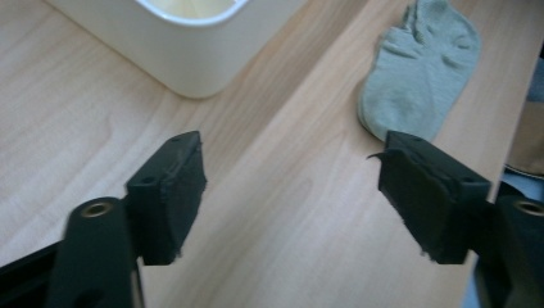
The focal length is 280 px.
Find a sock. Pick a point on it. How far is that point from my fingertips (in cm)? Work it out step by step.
Where the fingertips would meet: at (295, 172), depth ≈ 11.4 cm
Sock: at (425, 60), depth ≈ 23.9 cm
Forward = object depth − fingertip depth = 23.9 − 11.4 = 12.5 cm
Right of the fingertips ≈ 12.2 cm
Down from the fingertips ≈ -8.8 cm
Distance = √(forward² + right² + down²) = √(12.5² + 12.2² + (-8.8)²) = 19.6 cm
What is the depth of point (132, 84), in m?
0.191
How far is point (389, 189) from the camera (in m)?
0.097
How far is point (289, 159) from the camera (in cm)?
19.4
